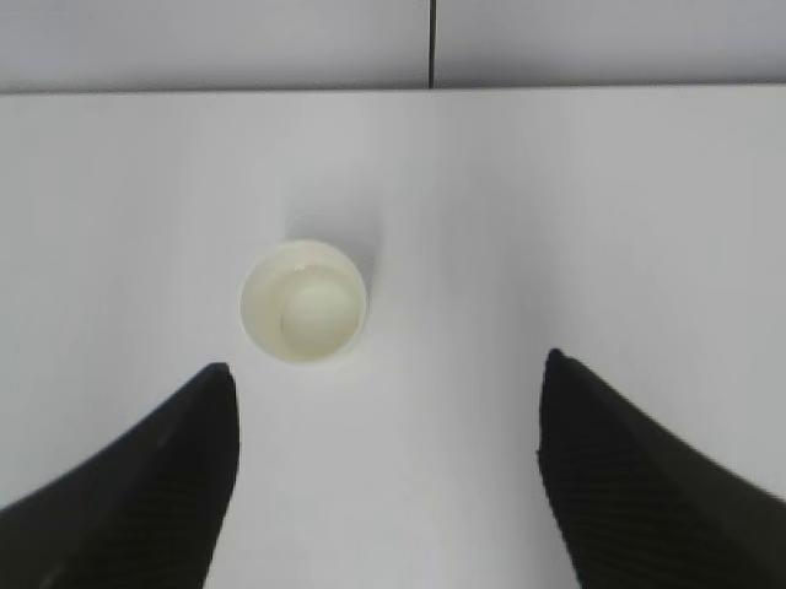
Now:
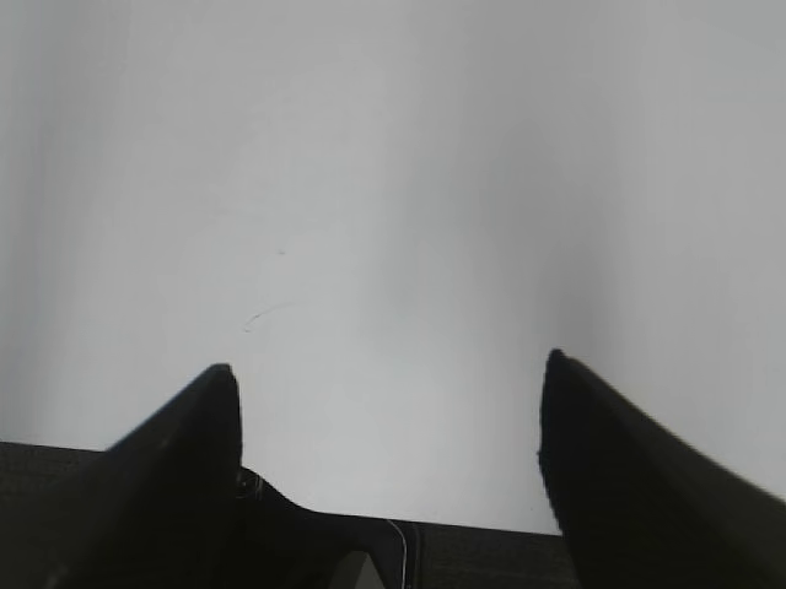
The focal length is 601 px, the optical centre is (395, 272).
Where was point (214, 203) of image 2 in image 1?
out of view
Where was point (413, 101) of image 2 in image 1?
[482, 524]
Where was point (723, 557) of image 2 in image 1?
on the gripper
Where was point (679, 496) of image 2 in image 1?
on the gripper
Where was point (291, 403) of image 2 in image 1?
out of view
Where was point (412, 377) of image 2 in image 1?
out of view
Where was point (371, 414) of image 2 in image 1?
out of view
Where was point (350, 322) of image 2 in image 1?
out of view
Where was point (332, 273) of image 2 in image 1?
out of view
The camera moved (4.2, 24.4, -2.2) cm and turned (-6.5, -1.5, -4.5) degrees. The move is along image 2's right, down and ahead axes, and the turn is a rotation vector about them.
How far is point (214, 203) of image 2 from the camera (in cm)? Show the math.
Match in image 1: out of view, so can't triangulate
Depth ≈ 42.5 cm
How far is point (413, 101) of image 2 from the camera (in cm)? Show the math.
Match in image 1: (482, 524)
Lens distortion: small
Without the rotation = (482, 524) rotated by (6.5, 1.5, 4.5) degrees = (478, 454)
Parallax in y = 454 - 101 = 353 px
Pixels from centre = 454 - 272 = 182 px
Depth = (focal length * move down - pixels from centre * move ahead) / parallax = (601 * 24.4 - 182 * (-2.2)) / 353 = (14664.4 - (-400.4)) / 353 = 15064.8 / 353 = 42.7 cm
